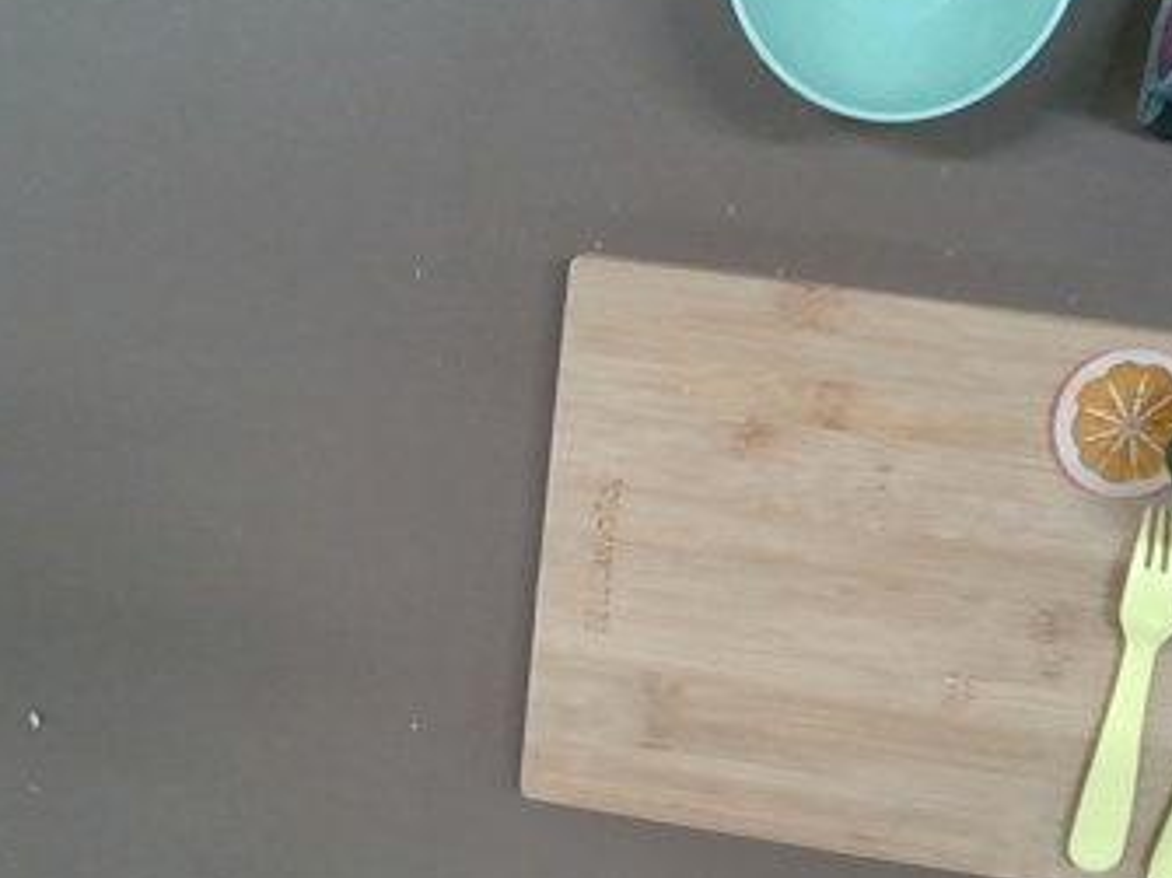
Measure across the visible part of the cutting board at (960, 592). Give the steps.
True span ≈ 23.7 cm
Edges: (920, 863), (1002, 309)
Apparent span = √((1002 − 920)² + (863 − 309)²) = 560 px
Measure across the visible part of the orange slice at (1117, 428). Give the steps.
True span ≈ 5.5 cm
Edges: (1092, 487), (1150, 352)
Apparent span = √((1150 − 1092)² + (487 − 352)²) = 147 px
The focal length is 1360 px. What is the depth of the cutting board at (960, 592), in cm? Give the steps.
Distance = focal length × true span / apparent span = 1360 × 23.7 / 560 = 57.6 cm
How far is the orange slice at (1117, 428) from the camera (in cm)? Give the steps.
Distance = focal length × true span / apparent span = 1360 × 5.5 / 147 = 50.9 cm
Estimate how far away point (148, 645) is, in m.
0.63
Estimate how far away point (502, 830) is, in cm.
62.7
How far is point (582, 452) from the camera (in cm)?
55.4
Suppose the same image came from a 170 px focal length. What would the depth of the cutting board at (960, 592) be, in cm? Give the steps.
Distance = focal length × true span / apparent span = 170 × 23.7 / 560 = 7.2 cm
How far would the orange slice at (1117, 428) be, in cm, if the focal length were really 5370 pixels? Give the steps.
Distance = focal length × true span / apparent span = 5370 × 5.5 / 147 = 200.9 cm
